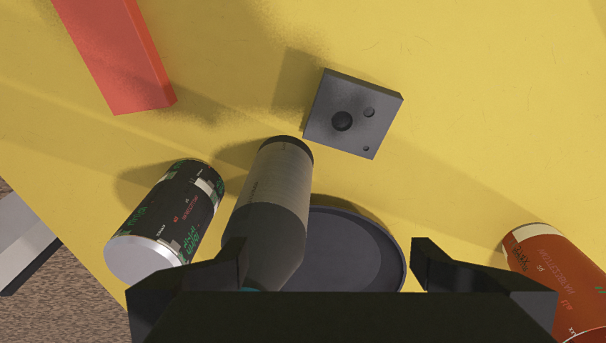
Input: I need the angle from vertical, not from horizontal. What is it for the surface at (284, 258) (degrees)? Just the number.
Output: 26
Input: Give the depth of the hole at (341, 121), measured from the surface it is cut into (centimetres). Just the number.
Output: 0.8
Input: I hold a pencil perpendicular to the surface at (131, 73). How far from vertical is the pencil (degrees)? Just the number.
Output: 0
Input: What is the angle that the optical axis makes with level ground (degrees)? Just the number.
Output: 57
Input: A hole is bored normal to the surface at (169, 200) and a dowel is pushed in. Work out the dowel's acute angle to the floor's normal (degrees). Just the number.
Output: 90
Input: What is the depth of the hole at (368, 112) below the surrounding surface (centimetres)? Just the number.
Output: 0.4
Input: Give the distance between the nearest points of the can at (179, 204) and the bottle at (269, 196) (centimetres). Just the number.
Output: 4.4
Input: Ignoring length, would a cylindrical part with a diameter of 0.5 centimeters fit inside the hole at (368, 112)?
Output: Yep.
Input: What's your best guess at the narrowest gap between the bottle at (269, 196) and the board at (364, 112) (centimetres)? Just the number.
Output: 1.1
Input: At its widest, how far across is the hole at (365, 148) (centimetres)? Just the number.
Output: 0.6
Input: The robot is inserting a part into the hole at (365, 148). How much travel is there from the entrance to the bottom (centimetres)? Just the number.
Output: 0.3
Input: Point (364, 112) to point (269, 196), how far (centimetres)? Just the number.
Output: 11.6
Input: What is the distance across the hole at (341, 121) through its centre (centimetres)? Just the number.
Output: 2.0
